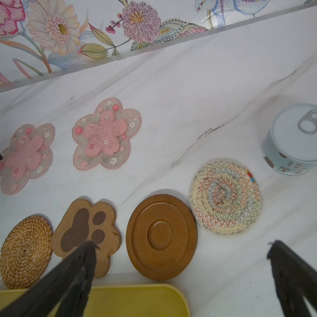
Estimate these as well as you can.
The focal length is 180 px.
Input: How far should the hand move laterally to line up with the tan rattan round coaster at [25, 247] (cm)? Use signs: + is right.
Output: -26.8
Input: The tan rattan round coaster at [25, 247]: how far in front of the fingers, along the direction the hand points (cm)?
Output: 14.6
